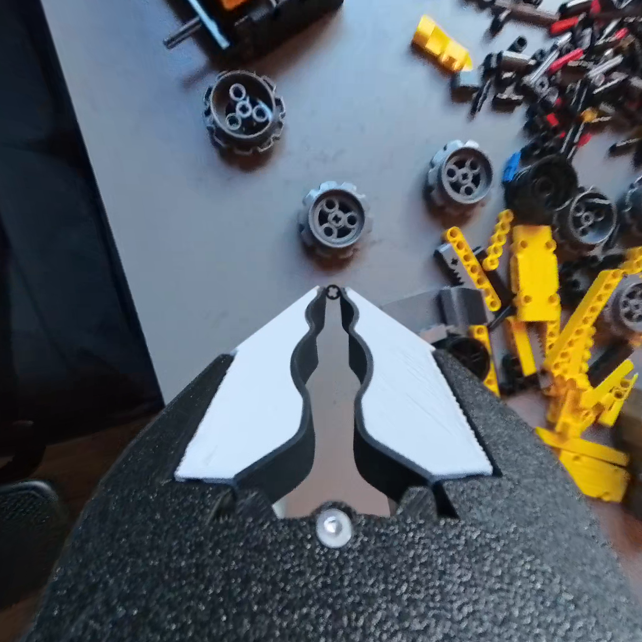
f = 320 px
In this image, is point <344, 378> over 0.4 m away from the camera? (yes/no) no
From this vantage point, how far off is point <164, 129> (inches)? around 6.6 in
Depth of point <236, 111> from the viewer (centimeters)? around 15.9 cm
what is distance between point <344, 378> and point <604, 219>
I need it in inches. around 7.1 in
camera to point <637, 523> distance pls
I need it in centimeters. around 21.3 cm
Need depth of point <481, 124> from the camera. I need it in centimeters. around 18.2 cm
